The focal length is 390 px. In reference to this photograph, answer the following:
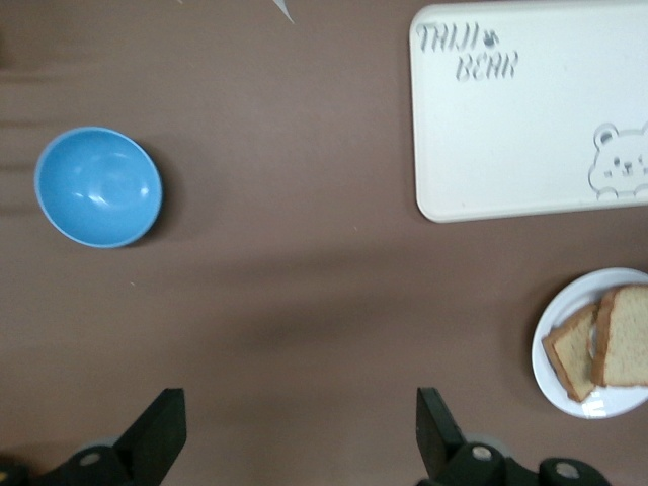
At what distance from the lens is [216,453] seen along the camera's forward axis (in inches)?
22.01

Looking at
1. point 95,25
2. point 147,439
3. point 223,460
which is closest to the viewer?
point 147,439

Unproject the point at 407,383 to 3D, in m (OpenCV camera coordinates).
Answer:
(0.116, 0.196, 0.565)

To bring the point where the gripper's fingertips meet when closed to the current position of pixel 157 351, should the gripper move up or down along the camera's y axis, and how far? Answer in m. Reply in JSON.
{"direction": "down", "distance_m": 0.078}

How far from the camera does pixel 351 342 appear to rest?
54.7cm

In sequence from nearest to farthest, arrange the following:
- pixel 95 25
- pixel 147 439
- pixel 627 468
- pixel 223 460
1. pixel 147 439
2. pixel 95 25
3. pixel 223 460
4. pixel 627 468

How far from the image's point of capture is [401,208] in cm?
52.1

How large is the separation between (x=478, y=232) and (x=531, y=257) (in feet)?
0.29

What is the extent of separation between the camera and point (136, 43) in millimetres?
461

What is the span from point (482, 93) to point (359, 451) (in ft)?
1.73

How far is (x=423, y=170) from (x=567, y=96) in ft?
0.70

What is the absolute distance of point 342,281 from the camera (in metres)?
0.53

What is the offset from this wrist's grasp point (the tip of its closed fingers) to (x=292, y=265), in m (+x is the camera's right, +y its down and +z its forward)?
(-0.036, -0.038, 0.358)

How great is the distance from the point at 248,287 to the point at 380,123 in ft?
0.90

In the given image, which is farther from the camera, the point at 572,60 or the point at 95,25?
the point at 572,60

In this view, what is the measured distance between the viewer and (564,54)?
0.50 m

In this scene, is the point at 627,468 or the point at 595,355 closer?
the point at 595,355

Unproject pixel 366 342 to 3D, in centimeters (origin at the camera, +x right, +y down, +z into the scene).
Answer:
(5.4, 13.3, 54.9)

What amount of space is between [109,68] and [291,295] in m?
0.35

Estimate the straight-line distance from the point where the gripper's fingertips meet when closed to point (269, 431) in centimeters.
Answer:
45.0

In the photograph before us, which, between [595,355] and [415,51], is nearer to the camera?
[415,51]

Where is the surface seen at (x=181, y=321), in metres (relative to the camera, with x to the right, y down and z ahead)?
(-0.195, 0.098, 0.523)

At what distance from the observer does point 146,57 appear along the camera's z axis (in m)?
0.47

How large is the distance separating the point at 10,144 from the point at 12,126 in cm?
2.2

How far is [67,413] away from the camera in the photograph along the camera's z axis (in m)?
0.53

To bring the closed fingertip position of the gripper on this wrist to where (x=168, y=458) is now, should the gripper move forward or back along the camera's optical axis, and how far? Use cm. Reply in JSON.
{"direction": "back", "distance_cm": 2.9}

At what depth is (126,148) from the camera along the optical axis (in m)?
0.45
